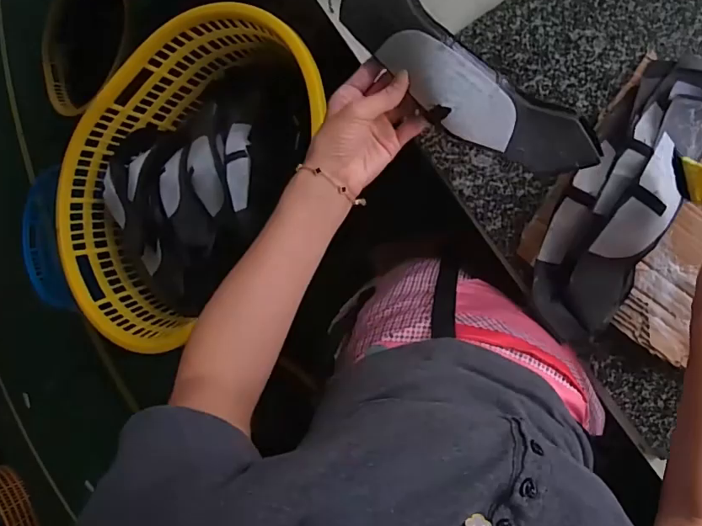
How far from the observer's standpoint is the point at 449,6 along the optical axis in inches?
21.71

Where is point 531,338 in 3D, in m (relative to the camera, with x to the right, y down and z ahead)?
(0.170, 0.073, 0.470)

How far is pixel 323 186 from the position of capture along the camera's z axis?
1.328 ft

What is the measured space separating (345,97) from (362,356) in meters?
0.231

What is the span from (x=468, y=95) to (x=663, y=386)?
40.1cm

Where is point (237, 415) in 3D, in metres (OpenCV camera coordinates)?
(-0.089, 0.111, 0.370)

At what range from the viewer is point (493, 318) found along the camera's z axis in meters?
0.491

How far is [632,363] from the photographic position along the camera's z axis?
0.522 m

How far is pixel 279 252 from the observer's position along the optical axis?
40.0cm

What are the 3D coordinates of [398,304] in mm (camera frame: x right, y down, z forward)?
(49, 43, 543)

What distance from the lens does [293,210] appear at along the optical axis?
0.401 m

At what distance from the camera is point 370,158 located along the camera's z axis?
0.425 metres

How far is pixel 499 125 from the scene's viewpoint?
0.425 meters

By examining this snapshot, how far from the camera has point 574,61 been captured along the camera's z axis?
51.0 centimetres
